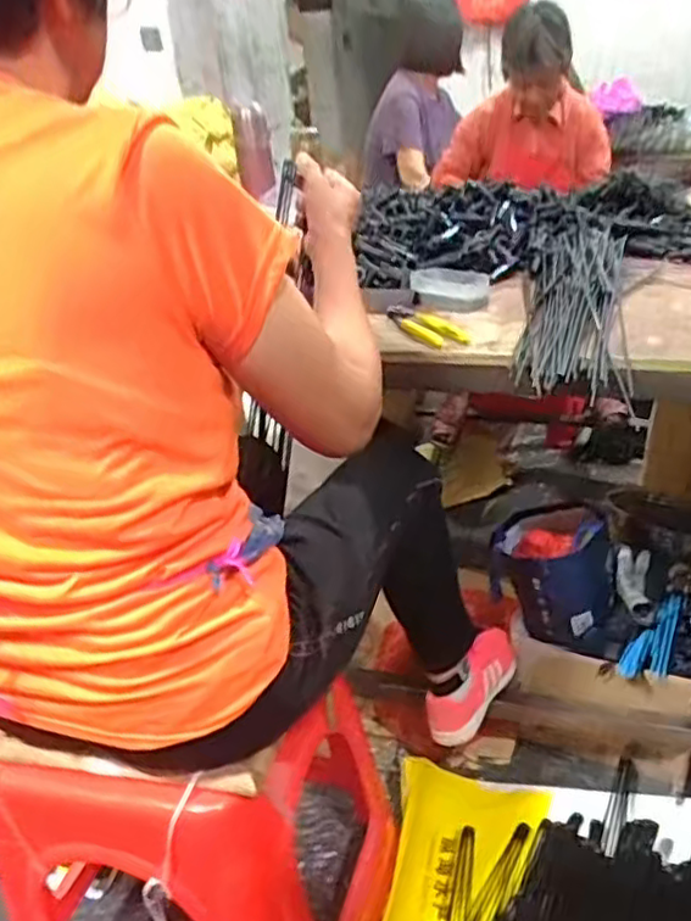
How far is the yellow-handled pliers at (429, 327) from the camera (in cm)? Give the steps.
Edge pixels: (386, 311), (469, 345)
Actual size across the line of sight ≈ 11.7 cm
Size in pixels = √((469 - 386)² + (345 - 311)²) = 90 px
Focal length ≈ 760 px
Distance from the camera = focal length · actual size / size in pixels = 760 · 11.7 / 90 = 98.8 cm
